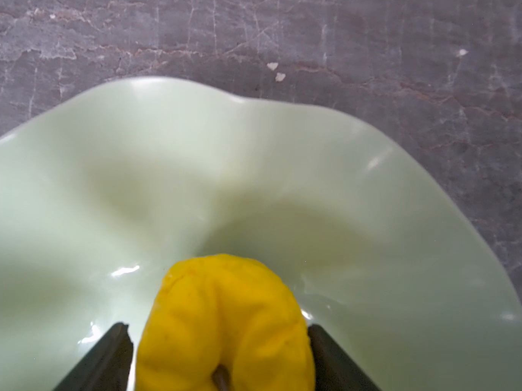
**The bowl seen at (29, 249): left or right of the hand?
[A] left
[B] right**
A

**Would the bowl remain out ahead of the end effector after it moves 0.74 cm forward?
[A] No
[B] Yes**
B

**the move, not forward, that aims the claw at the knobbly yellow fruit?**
0.1 cm to the left, then 1.9 cm up

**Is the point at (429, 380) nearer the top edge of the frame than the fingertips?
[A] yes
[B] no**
B

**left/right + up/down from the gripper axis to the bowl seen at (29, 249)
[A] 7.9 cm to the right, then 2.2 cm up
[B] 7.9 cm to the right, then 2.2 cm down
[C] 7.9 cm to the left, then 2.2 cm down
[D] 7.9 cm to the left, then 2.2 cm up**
D

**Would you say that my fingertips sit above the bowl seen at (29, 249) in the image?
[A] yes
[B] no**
B

